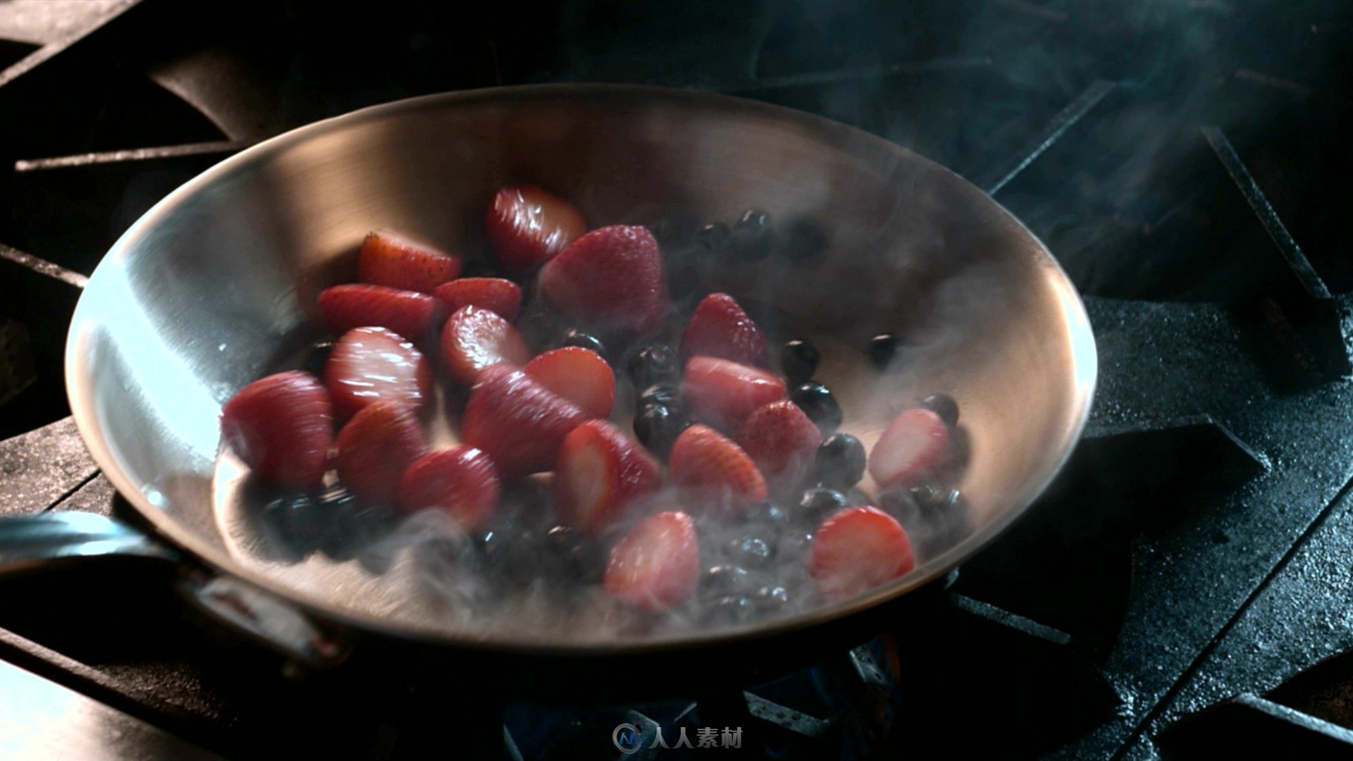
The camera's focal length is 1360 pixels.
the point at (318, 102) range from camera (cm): 51.1
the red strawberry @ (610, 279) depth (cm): 41.6
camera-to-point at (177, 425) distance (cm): 36.9
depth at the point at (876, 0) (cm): 56.8
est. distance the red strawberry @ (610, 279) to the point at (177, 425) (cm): 13.2
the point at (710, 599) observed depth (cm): 32.4
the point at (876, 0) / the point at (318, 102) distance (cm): 23.2
